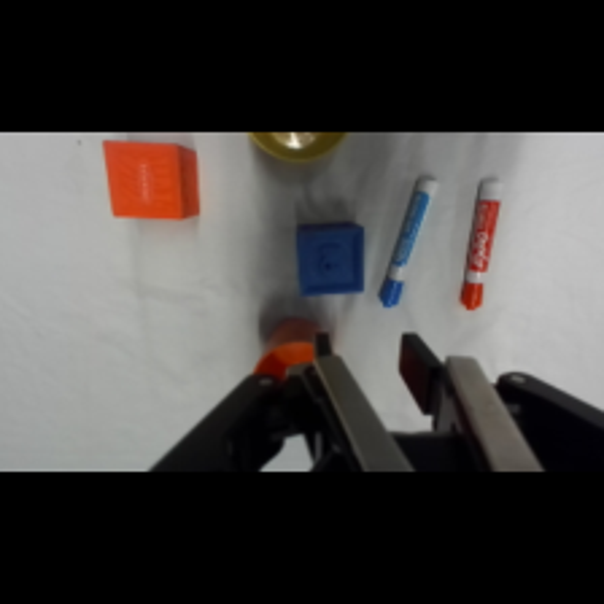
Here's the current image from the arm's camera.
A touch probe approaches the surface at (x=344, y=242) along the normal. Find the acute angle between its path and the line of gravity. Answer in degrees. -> 4
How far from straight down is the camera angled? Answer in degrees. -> 17
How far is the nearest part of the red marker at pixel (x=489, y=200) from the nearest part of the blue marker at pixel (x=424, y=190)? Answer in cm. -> 4.3
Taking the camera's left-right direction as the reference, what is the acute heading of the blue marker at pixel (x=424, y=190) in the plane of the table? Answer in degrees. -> 77
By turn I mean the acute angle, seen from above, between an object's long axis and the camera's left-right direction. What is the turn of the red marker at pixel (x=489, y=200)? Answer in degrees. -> 88
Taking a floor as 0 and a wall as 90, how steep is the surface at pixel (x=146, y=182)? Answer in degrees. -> 2
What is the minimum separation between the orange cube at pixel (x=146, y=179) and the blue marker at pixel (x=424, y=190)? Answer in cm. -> 18.9
